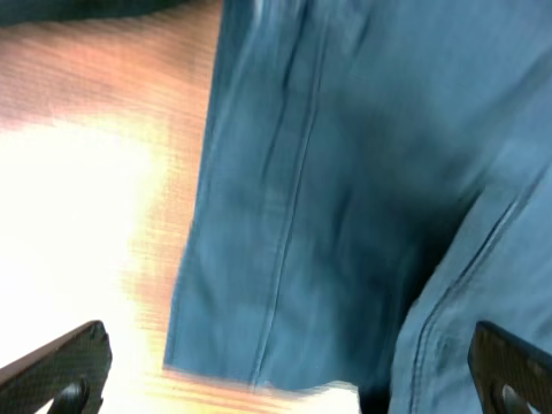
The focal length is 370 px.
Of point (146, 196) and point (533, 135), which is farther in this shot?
point (533, 135)

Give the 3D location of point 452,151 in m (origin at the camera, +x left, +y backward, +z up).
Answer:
(-0.090, -0.187, 0.029)

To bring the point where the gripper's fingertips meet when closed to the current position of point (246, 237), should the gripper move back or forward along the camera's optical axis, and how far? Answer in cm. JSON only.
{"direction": "forward", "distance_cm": 8.2}

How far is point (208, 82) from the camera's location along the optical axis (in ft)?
0.524

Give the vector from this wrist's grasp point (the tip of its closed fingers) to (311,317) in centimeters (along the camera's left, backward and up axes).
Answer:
(-1.5, -9.5, -2.3)

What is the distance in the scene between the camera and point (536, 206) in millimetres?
199

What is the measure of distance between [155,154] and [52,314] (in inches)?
3.27

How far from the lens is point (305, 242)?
18.3 centimetres

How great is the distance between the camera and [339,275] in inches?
7.48

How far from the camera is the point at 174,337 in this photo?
0.585 feet

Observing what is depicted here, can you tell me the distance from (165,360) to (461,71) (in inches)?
7.93

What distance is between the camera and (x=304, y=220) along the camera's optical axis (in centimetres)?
18.0

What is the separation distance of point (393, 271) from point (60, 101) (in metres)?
0.172

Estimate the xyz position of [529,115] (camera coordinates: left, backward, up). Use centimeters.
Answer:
(-13.5, -19.1, 4.9)

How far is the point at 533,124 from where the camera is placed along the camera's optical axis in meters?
0.192

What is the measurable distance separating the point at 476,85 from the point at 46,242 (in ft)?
0.696

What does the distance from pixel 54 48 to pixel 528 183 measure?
234 millimetres

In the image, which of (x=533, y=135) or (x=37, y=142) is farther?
(x=533, y=135)

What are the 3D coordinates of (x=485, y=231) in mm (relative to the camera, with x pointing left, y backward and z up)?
(-114, -197, -13)

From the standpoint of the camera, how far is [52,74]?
0.148 m

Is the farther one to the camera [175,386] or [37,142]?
[175,386]

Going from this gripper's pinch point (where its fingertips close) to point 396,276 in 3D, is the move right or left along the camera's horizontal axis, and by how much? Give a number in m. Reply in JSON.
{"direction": "right", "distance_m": 0.061}

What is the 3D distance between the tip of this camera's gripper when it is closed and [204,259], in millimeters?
88

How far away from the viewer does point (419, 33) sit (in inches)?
6.78

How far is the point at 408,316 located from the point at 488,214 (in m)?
0.070
